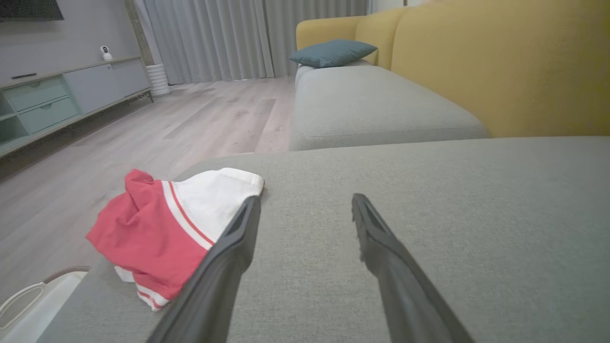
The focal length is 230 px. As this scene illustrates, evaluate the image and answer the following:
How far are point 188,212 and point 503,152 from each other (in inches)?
20.27

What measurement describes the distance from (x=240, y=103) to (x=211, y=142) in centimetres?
98.2

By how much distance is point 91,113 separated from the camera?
6.232 feet

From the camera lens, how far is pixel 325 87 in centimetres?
99.9

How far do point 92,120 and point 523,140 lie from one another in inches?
125.81

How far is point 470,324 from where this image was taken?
0.18m

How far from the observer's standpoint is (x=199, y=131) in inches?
68.51

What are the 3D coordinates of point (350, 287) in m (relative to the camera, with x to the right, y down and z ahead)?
(0.043, 0.100, 0.219)

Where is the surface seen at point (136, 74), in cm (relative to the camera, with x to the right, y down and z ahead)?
(-183.5, -117.2, 245.1)

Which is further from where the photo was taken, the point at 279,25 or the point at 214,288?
the point at 279,25

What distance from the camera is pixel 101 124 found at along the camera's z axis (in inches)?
83.72

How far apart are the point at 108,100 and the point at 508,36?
2.82 meters

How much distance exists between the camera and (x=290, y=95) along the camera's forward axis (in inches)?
98.18

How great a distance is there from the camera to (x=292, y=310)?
0.21m

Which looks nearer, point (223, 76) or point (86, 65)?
point (86, 65)

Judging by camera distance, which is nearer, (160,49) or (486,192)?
(486,192)

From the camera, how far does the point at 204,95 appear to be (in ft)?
9.29

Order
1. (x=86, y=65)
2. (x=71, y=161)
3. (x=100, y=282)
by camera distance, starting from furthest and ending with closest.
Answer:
(x=86, y=65) → (x=71, y=161) → (x=100, y=282)

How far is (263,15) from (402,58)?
2.74 metres

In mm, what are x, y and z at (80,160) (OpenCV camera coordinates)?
(-1470, -141, 1463)

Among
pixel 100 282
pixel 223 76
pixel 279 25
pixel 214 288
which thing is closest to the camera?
pixel 214 288

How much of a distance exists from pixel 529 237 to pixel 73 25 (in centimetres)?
339.5

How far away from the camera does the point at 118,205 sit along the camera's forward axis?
0.945 ft
